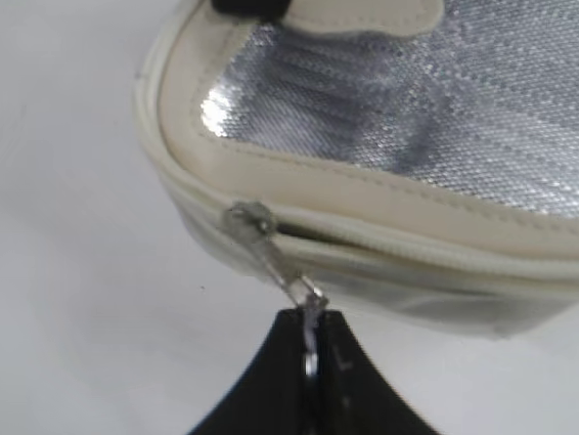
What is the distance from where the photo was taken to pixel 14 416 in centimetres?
25.7

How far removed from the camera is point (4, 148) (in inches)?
11.90

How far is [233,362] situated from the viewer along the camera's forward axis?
245 mm

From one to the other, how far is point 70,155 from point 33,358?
0.11 m

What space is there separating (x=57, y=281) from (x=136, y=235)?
48mm

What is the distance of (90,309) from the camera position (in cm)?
26.5

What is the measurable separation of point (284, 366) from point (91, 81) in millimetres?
267

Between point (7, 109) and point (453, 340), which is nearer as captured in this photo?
point (453, 340)

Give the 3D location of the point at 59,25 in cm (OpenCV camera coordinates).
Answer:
(-14.5, -12.1, 32.1)

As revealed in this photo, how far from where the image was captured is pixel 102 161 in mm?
288

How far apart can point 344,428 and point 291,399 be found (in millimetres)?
12

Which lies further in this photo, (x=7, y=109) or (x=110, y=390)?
(x=7, y=109)

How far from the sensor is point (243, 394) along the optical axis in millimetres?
82

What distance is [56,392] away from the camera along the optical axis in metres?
0.26

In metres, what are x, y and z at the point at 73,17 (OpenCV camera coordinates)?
(-0.136, -0.126, 0.321)

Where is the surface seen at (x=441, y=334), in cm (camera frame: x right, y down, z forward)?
(7.0, 5.4, 23.2)

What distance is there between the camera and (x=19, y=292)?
0.28 m

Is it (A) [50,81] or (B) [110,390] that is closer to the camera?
(B) [110,390]

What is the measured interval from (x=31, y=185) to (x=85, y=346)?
0.10 meters

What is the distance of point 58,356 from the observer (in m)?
0.26
